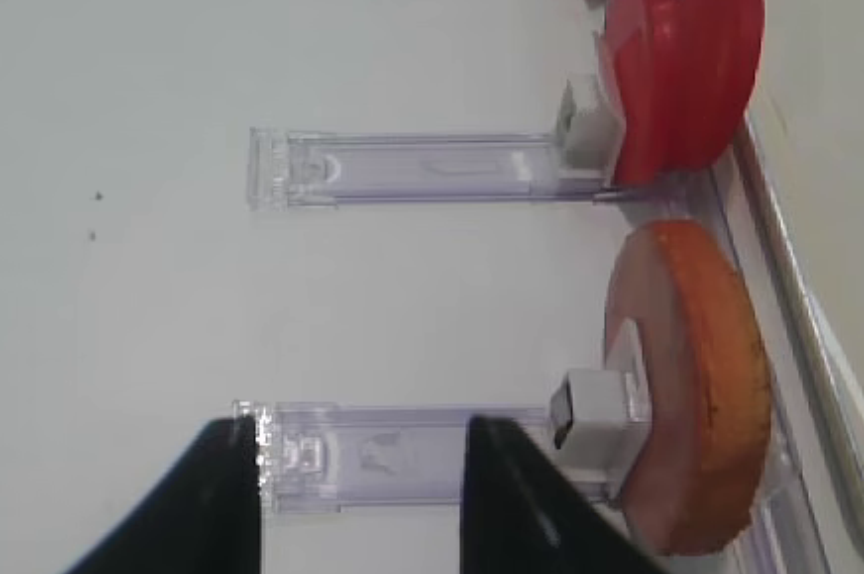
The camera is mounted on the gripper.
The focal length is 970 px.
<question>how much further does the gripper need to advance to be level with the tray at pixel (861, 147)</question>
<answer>27.9 centimetres</answer>
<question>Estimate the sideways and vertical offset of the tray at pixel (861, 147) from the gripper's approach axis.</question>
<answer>Right: 20.8 centimetres / down: 4.4 centimetres</answer>
